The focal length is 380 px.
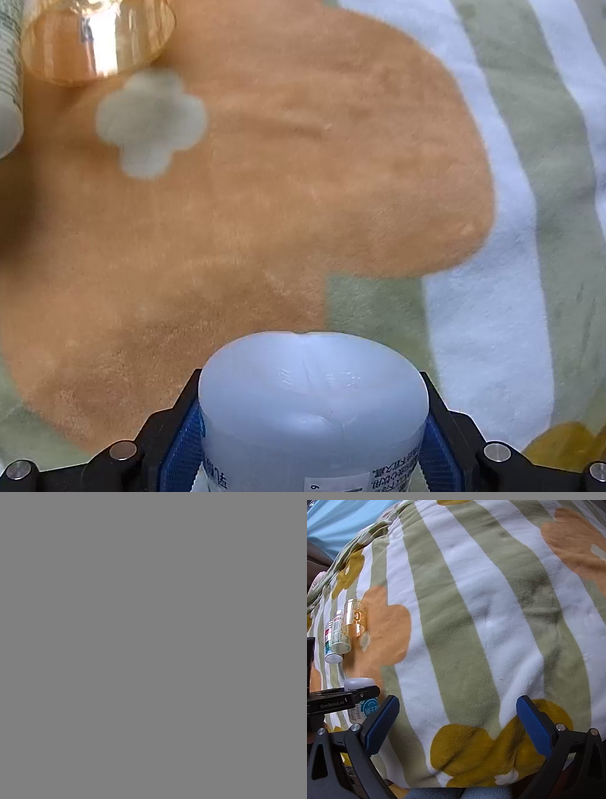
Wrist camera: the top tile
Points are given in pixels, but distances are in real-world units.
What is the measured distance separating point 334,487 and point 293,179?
0.327ft

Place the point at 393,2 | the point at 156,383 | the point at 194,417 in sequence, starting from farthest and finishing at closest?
the point at 393,2, the point at 156,383, the point at 194,417

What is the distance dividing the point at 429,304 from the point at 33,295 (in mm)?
153

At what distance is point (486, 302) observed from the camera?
0.15 metres

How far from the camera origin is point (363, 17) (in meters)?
0.14

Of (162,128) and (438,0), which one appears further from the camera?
(438,0)

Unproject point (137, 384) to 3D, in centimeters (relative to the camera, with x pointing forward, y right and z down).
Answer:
(12.1, -6.0, 4.9)

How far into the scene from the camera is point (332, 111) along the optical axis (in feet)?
0.45

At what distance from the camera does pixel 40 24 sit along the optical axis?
0.11m

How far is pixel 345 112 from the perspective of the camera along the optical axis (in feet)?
0.45

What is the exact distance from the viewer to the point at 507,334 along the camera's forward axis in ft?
0.49

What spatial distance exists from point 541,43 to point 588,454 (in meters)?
0.26

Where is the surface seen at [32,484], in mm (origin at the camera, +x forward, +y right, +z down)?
(55, -61, 50)

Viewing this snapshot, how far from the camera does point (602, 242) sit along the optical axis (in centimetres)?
17.3

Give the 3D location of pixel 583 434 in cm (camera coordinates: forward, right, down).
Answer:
(16.8, 17.8, 11.4)

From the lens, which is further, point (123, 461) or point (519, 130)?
point (519, 130)

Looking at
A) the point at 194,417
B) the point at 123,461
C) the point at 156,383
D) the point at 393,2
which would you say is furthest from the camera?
the point at 393,2

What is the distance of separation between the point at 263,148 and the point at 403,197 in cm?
5.6

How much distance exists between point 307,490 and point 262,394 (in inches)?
0.99

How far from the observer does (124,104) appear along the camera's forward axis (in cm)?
12.3

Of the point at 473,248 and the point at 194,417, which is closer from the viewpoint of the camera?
the point at 194,417

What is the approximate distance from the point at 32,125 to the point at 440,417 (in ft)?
0.57

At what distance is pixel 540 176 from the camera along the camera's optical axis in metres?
0.16
